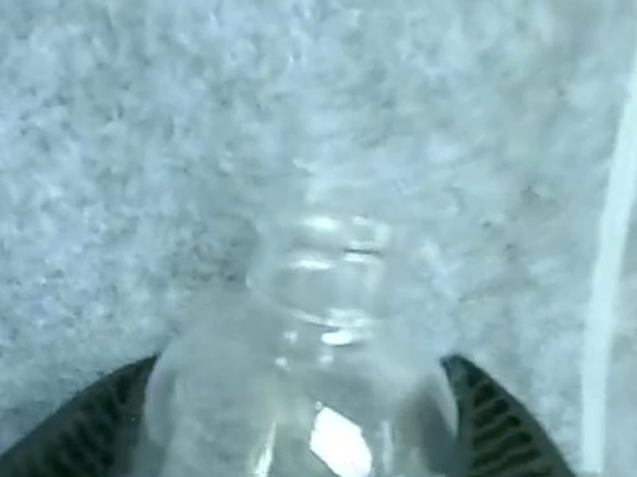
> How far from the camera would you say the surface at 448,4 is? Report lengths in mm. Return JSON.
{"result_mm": 98}
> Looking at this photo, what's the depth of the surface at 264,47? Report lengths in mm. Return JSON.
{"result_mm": 99}
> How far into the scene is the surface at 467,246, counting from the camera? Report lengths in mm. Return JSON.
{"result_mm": 109}
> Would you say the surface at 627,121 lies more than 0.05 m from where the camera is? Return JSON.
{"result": true}
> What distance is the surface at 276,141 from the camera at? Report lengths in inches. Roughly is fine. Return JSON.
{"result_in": 4}
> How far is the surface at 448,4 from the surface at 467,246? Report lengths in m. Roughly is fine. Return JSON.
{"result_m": 0.03}
